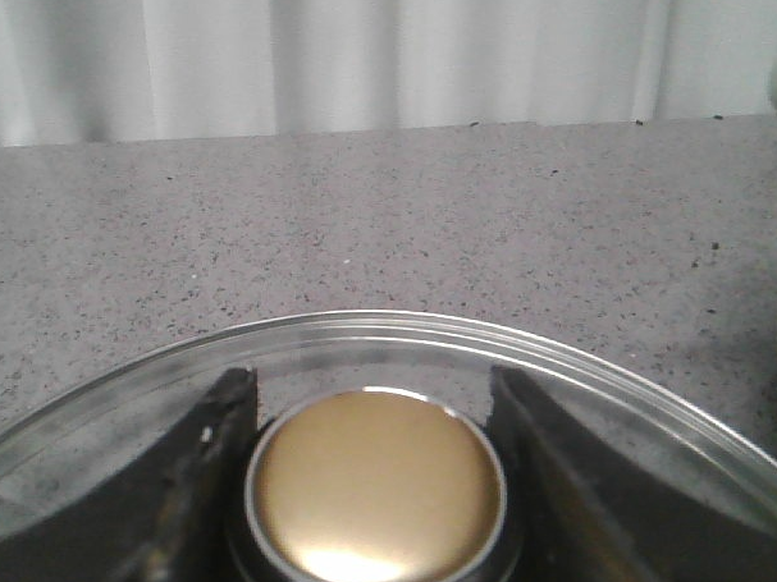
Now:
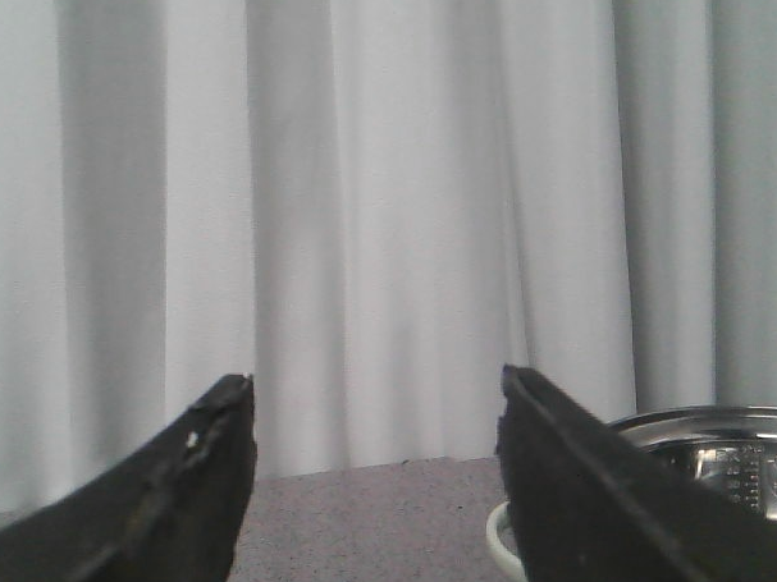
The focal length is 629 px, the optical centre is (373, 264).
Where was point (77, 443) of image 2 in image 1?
[30, 61]
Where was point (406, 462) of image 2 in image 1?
[475, 124]
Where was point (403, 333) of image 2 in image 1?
out of view
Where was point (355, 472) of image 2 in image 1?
[407, 132]
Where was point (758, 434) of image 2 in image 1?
out of view
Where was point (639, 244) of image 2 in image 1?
out of view
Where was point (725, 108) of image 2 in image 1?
out of view
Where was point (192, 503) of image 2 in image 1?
on the gripper
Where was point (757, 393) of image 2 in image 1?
out of view
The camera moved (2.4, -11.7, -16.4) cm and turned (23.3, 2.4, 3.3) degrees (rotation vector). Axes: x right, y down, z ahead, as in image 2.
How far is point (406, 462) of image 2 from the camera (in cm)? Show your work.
Match in image 1: (475, 124)
Lens distortion: small
With the camera's turn undone = (475, 124) rotated by (-23.3, -2.4, -3.3) degrees = (446, 379)
Disparity in y = 379 − 462 = -83 px
Pixels from centre = 379 − 264 = 115 px
Depth = (focal length × move down − pixels from centre × move ahead) ÷ disparity = (629 × (-11.7) − 115 × (-16.4)) ÷ (-83) = (-7359.3 − (-1886)) ÷ (-83) = -5473.3 ÷ (-83) = 65.9 cm
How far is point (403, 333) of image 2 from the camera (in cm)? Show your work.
Match in image 1: out of view, so can't triangulate
Depth by eye ≈ 66.9 cm
